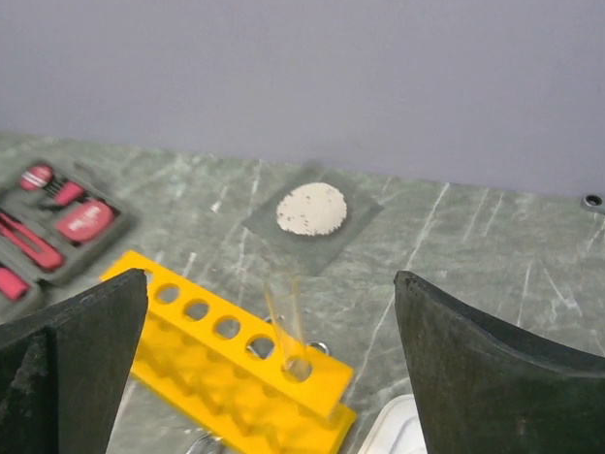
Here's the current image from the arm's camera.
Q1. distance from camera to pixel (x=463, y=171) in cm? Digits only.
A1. 50.7

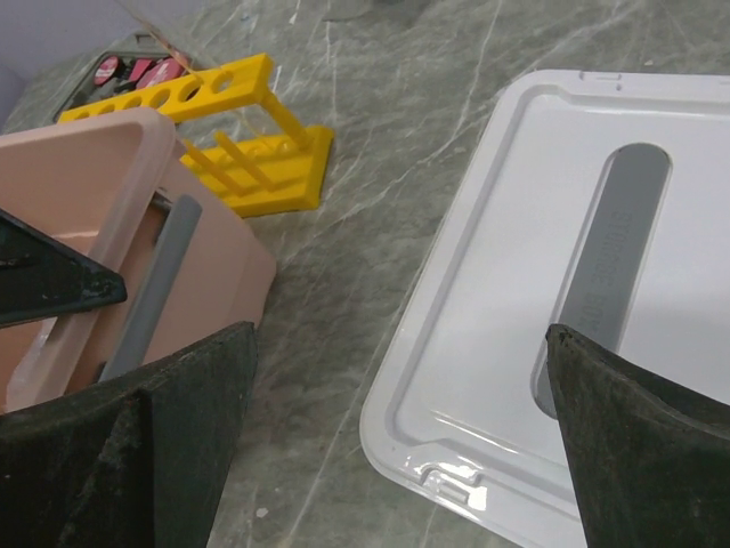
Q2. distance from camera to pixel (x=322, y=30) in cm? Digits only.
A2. 51.3

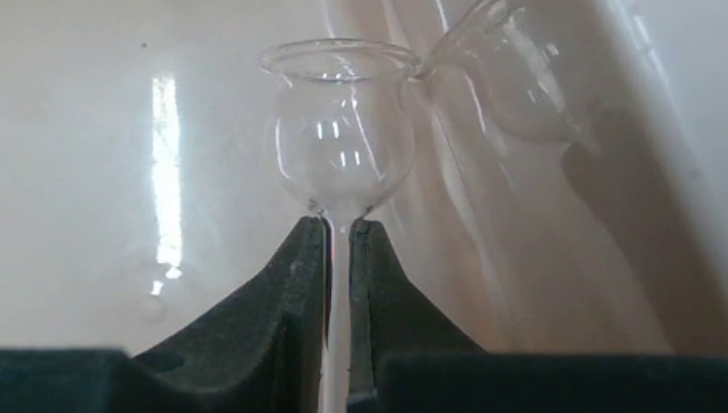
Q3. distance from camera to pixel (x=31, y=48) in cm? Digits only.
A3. 20.9

